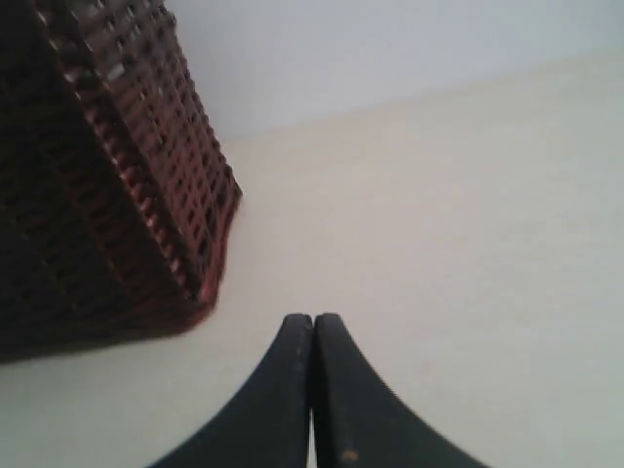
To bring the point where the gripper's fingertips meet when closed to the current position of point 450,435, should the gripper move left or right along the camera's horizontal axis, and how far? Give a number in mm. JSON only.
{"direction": "right", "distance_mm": 79}

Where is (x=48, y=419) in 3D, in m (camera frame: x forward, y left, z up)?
(0.346, 0.187, -0.145)

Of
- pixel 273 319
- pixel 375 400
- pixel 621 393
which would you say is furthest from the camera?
pixel 273 319

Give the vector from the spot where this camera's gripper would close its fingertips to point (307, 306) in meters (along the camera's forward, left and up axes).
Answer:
(0.258, 0.002, -0.040)

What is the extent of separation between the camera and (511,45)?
0.63m

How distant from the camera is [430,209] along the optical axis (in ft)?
1.46

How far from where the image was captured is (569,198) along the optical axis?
0.41m

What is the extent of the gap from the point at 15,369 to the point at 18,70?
0.826ft

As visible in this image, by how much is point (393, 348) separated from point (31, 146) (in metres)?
0.27

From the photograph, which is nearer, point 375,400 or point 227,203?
point 375,400

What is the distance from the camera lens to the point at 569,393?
0.27m

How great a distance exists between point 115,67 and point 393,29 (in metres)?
0.42

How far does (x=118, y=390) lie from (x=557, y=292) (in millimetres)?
319

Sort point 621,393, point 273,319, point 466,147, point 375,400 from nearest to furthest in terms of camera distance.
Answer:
1. point 375,400
2. point 621,393
3. point 273,319
4. point 466,147

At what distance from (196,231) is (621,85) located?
19.71 inches

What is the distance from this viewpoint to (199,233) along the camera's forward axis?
1.337ft

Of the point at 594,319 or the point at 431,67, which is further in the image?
the point at 431,67

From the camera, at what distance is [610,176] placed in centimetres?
42.2

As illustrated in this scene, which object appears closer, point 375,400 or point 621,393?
point 375,400

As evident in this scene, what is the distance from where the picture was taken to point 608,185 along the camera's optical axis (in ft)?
1.35

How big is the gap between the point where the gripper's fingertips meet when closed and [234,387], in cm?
23.4

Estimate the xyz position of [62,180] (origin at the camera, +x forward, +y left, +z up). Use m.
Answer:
(0.314, 0.161, 0.023)

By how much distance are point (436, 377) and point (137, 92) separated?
0.895 ft

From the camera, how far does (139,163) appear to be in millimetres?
327

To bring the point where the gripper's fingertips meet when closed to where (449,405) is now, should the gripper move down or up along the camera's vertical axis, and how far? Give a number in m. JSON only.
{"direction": "down", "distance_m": 0.080}

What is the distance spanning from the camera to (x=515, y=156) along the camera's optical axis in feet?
1.59

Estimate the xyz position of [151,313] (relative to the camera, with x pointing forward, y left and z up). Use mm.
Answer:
(382, 126, -77)
